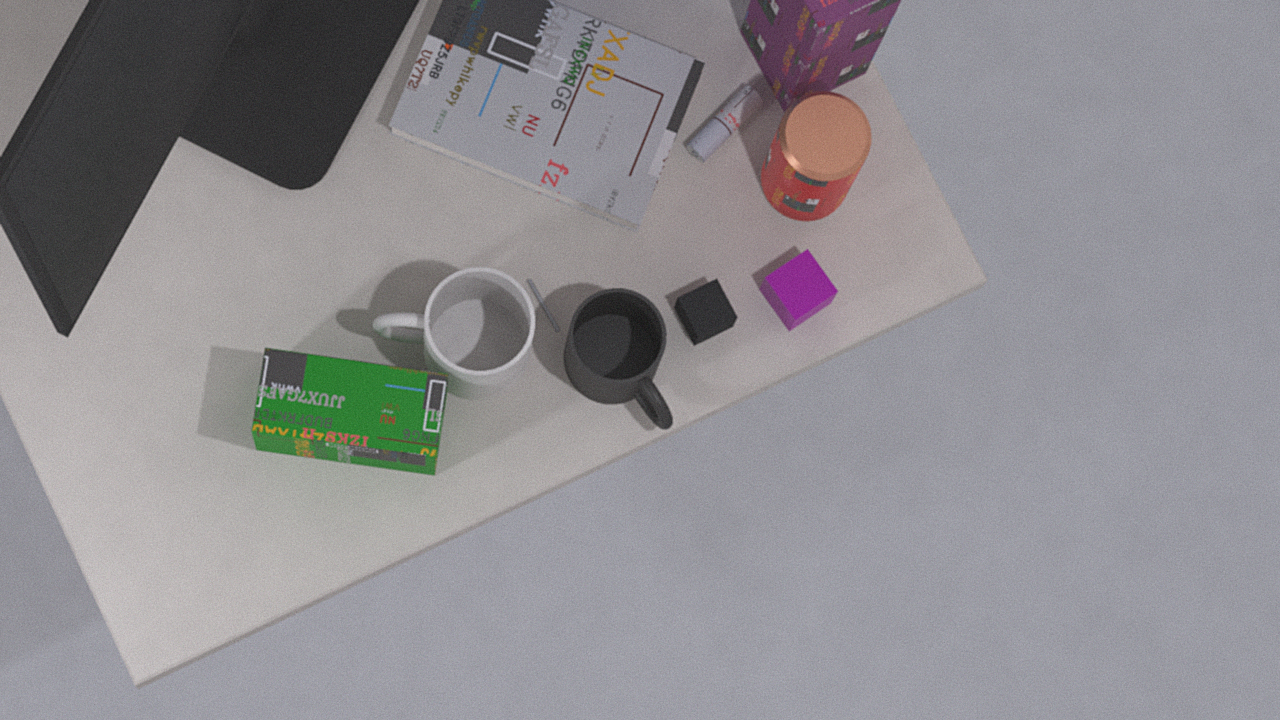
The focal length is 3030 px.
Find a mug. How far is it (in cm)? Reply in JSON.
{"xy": [618, 351], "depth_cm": 221.7}
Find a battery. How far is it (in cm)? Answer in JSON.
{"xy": [724, 124], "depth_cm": 224.5}
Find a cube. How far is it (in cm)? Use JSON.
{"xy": [705, 312], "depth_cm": 219.9}
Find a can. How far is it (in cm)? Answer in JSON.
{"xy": [815, 155], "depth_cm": 213.6}
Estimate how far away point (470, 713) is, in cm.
291.4
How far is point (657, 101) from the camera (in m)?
2.240
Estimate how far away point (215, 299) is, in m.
2.207
